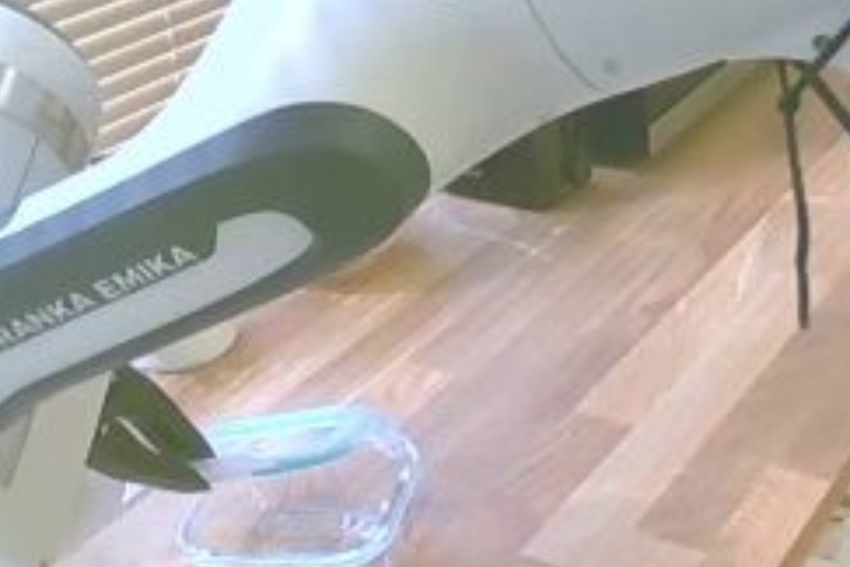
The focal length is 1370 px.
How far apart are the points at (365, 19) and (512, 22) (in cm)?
4.0
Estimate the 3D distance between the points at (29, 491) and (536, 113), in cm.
34.6
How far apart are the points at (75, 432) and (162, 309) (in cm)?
26.5
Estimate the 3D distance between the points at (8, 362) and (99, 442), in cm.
25.7
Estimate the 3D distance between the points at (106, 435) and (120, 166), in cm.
32.0
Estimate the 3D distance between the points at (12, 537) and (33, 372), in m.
0.205
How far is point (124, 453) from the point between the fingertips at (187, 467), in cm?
6.3
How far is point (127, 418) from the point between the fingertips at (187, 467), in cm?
6.5
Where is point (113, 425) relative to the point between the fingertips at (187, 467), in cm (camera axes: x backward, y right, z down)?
6.4, -1.9, -3.1
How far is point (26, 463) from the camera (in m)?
0.620
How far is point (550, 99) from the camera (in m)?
0.405
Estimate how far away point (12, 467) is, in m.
0.613
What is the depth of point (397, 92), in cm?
38.5
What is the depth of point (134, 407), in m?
0.701
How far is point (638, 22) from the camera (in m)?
0.379
